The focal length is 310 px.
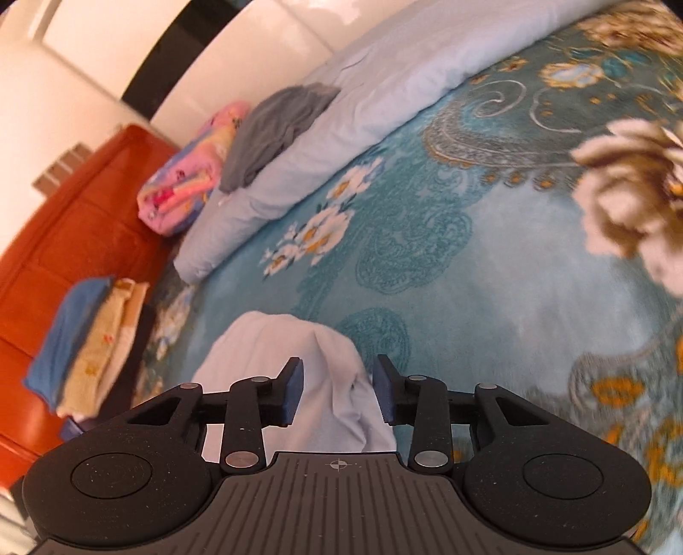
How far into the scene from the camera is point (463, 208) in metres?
0.238

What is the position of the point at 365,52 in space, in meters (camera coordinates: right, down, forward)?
(0.065, -0.567, 0.598)

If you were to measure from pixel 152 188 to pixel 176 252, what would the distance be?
0.293 m

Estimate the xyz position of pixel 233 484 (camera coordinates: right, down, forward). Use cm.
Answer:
(-1.9, 3.5, 4.9)

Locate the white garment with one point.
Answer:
(298, 341)

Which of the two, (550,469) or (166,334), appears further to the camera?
(166,334)

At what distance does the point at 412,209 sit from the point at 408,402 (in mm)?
230

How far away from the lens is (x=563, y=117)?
0.198 m

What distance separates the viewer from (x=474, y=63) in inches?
12.28

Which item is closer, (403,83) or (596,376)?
(596,376)

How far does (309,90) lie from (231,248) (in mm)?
399

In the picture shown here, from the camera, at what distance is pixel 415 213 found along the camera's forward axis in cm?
27.8

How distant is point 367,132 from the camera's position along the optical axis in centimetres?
39.7

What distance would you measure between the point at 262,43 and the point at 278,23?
0.140m

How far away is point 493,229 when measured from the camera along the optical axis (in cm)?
20.7

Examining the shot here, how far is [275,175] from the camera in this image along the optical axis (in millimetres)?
471

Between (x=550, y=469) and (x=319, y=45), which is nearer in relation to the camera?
(x=550, y=469)

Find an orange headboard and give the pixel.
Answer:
(56, 238)

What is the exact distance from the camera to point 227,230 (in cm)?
52.9
